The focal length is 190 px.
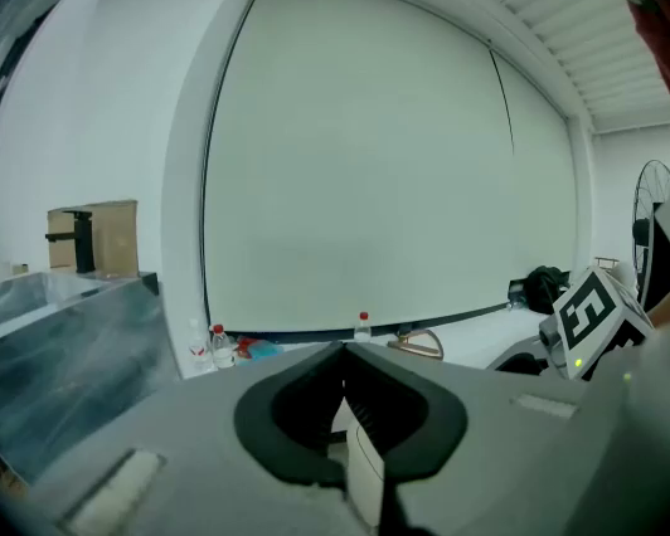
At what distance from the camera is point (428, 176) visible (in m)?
0.769

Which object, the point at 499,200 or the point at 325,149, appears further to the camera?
the point at 499,200

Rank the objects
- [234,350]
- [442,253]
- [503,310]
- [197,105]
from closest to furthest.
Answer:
[197,105] < [234,350] < [442,253] < [503,310]

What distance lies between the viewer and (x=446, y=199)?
0.810m

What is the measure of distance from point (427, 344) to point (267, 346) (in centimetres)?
75.6

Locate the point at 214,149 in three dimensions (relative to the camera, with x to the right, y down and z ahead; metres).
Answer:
(-0.472, -0.453, 0.584)

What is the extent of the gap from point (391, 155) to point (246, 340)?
3.438 feet

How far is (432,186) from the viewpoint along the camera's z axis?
0.783 meters

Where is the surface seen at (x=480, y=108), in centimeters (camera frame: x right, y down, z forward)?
(88.9, -95.0, 74.3)

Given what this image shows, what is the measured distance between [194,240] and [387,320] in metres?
0.884

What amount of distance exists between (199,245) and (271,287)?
1.087ft

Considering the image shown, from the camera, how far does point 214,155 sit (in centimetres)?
59.0

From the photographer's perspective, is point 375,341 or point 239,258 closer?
point 239,258

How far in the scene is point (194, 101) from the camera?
421mm

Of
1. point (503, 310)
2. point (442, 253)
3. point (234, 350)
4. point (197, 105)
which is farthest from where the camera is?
point (503, 310)

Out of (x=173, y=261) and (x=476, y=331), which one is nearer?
(x=173, y=261)

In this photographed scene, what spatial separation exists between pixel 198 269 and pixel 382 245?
2.473 feet

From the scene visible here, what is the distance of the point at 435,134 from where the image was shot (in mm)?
730

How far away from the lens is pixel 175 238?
499 millimetres

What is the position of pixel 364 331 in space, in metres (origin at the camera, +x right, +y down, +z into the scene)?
(0.115, 0.251, 0.728)

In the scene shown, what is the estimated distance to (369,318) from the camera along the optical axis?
85.3cm

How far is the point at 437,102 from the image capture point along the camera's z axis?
69.4 centimetres

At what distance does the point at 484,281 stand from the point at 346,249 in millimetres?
880
